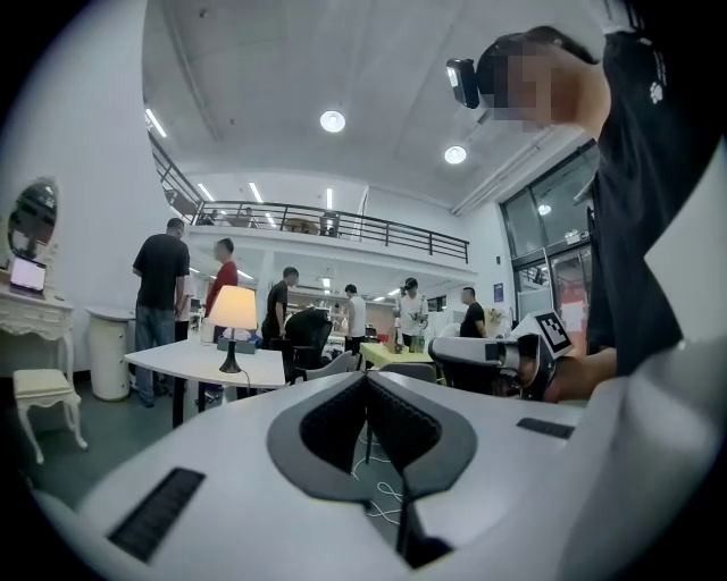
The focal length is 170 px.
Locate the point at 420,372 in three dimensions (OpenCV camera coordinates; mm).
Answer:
(321, 463, 884)

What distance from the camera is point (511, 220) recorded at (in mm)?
3398

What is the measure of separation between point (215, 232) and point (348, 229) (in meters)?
3.175

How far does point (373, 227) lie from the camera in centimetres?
412.0

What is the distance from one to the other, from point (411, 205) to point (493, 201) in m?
2.261

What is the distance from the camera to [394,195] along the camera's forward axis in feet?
14.674

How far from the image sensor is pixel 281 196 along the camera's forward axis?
174.87 inches

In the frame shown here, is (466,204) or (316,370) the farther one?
(466,204)

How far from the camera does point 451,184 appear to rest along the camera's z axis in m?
4.153

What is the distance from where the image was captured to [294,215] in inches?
152.16

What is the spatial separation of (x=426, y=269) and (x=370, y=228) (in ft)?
5.623

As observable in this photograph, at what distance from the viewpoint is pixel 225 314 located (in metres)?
0.549

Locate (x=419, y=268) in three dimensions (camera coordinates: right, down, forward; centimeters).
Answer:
(136.6, -54.2, 405.2)

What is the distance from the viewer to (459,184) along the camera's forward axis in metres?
4.092

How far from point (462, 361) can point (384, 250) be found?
3835mm

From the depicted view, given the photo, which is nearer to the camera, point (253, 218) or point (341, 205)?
point (253, 218)

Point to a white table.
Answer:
(192, 361)
